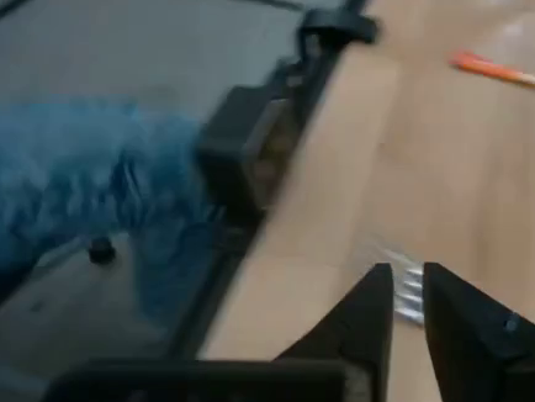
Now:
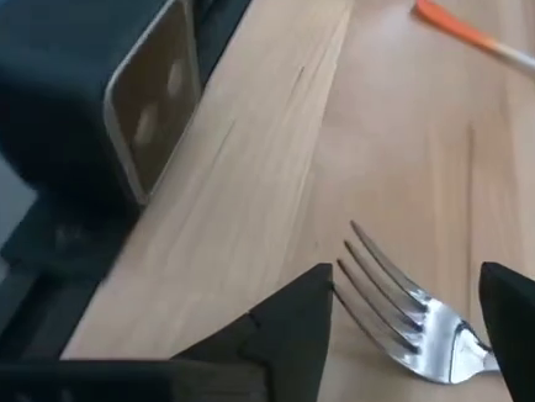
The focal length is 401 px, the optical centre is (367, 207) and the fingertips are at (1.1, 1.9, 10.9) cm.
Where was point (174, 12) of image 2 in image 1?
[278, 111]
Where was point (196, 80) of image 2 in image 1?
[289, 141]
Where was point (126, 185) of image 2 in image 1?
[255, 200]
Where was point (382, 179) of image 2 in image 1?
[418, 191]
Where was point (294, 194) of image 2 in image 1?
[356, 202]
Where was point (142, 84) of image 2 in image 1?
[261, 148]
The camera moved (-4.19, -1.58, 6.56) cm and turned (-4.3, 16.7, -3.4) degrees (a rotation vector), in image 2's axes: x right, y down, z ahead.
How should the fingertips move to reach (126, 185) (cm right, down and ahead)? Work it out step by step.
Match in image 1: (255, 200)
Lens distortion: small
Corrected for the turn = (255, 200) rotated by (4.3, -16.7, 3.4) degrees = (114, 155)
Shift in y = 155 − 185 = -30 px
Pixels from centre = 155 − 207 = -52 px
Depth = (focal length × move down − pixels from centre × move ahead) / shift = (401 × (-1.58) − (-52) × 6.56) / (-30) = (-633.58 − (-341.12)) / (-30) = -292.46 / (-30) = 9.7 cm
Right of the camera = (x − centre x) × depth / focal length = (126 − 367) × 9.7 / 401 = -5.8 cm
Down from the camera = (y − centre y) × depth / focal length = (185 − 207) × 9.7 / 401 = -0.5 cm
From the fingertips = (right, down, depth) − fingertips = (-5.8, -0.5, 9.7) − (1.1, 1.9, 10.9) = (-6.9, -2.4, -1.2) cm
Between the fingers? no
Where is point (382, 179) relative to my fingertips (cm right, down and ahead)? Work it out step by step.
Match in image 1: (418, 191)
Lens distortion: small
Corrected for the turn = (418, 191) rotated by (4.3, -16.7, 3.4) degrees = (302, 160)
Shift in x = 302 − 382 = -80 px
Pixels from centre = 302 − 367 = -65 px
Depth = (focal length × move right − pixels from centre × move ahead) / shift = (401 × (-4.19) − (-65) × 6.56) / (-80) = (-1680.19 − (-426.4)) / (-80) = -1253.79 / (-80) = 15.7 cm
Right of the camera = (x − centre x) × depth / focal length = (382 − 367) × 15.7 / 401 = 0.6 cm
Down from the camera = (y − centre y) × depth / focal length = (179 − 207) × 15.7 / 401 = -1.1 cm
From the fingertips = (right, down, depth) − fingertips = (0.6, -1.1, 15.7) − (1.1, 1.9, 10.9) = (-0.5, -3.0, 4.8) cm
Between the fingers? no
